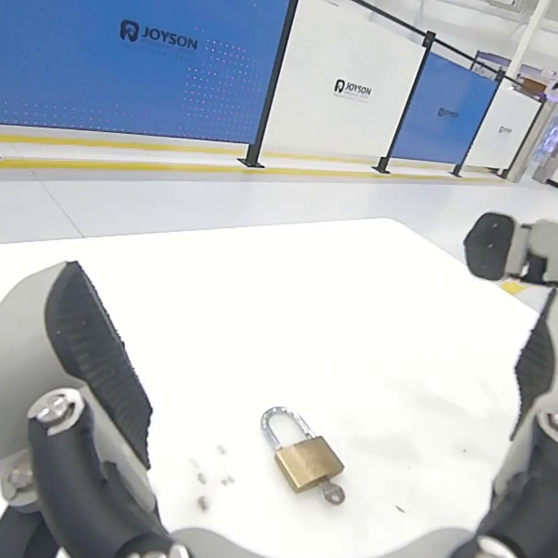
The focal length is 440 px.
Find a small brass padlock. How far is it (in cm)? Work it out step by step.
Location: (309, 465)
Edge pixels: (268, 409), (338, 504)
Apparent span = √((338 - 268)² + (504 - 409)²) = 118 px
True span ≈ 9.5 cm
Distance from the camera = focal length · true span / apparent span = 440 · 9.5 / 118 = 35.4 cm
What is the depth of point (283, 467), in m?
0.335
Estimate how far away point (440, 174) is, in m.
4.387
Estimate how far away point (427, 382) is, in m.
0.498
